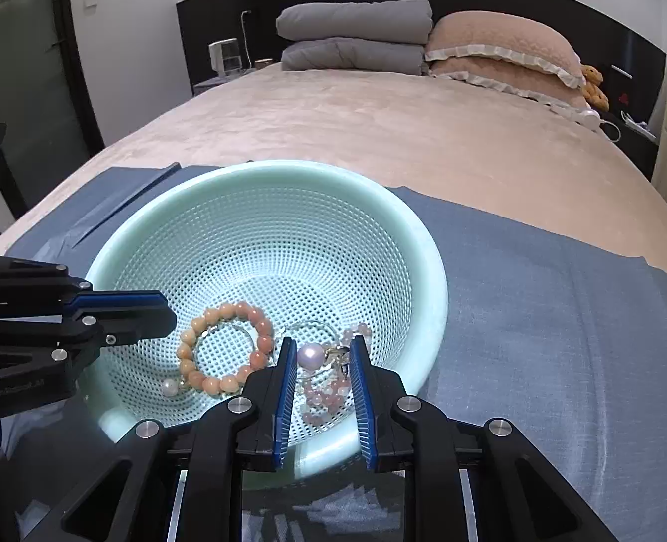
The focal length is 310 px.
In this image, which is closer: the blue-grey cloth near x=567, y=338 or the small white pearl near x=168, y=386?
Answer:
The closer one is the small white pearl.
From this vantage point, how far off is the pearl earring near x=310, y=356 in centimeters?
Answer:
Approximately 19.1 centimeters.
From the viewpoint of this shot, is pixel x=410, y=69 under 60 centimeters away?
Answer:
No
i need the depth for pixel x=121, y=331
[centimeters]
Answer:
Roughly 11.4 centimeters.
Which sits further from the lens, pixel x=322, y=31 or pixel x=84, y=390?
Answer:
Pixel x=322, y=31 is the farther one.
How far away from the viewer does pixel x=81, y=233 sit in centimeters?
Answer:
The depth is 30.4 centimeters.
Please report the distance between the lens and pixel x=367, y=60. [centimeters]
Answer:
It's roughly 95.8 centimeters from the lens.
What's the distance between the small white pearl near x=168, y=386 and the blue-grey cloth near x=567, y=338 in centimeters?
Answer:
29.2 centimeters or so.
